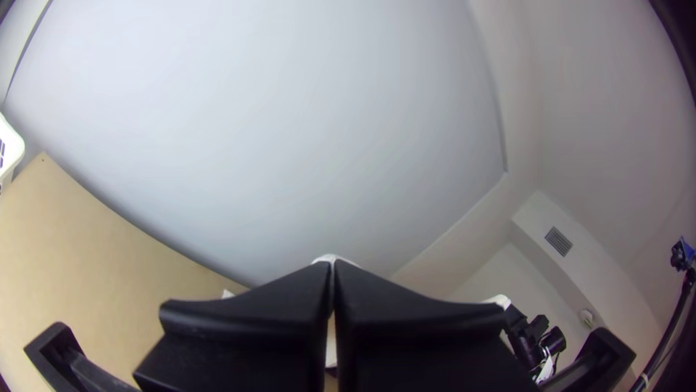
Judging by depth only, is the point at 527,107 nearer to the viewer than the point at 462,43? Reply YES or NO.
Answer: NO
Out of the point at 251,53 and the point at 367,179, which one is the farther away?
Answer: The point at 367,179 is more distant.
The point at 230,8 vs the point at 384,227, which is nearer the lens?
Answer: I'd say the point at 230,8.
How much distance separates the camera from the point at 230,70 in centimetres?
Answer: Around 52.1 cm.
